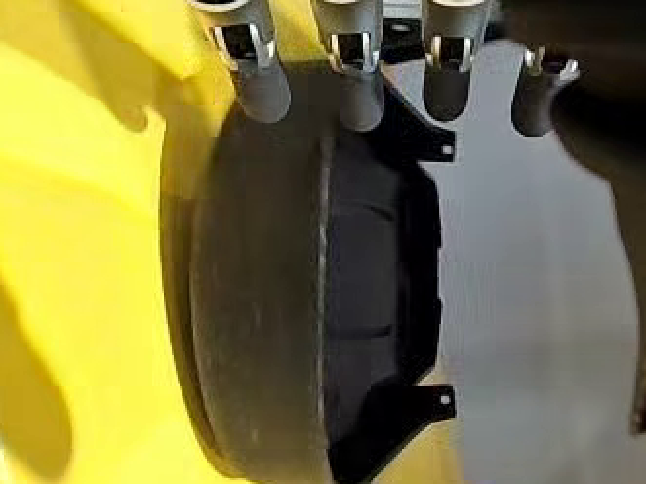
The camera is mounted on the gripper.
Euclidean the surface at (274, 442)–the surface at (114, 449) (cm):
5.1
depth to the surface at (114, 449) (cm):
15.9
distance from camera to the surface at (71, 80) (cm):
16.7
the surface at (61, 225) distance to camera (cm):
15.6
